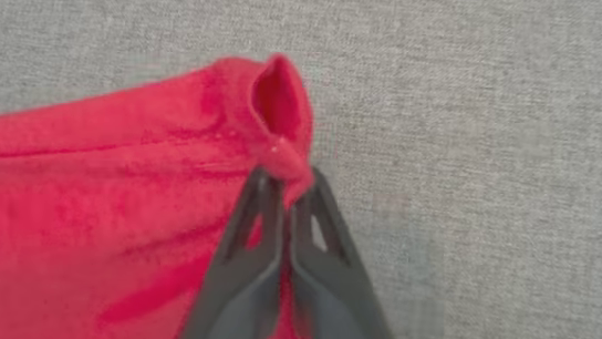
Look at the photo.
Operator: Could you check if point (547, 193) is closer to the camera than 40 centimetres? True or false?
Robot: True.
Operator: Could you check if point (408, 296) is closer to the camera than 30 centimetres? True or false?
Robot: True.
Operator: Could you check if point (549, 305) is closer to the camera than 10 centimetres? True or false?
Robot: False.
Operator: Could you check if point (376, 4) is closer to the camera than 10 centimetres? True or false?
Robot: False.
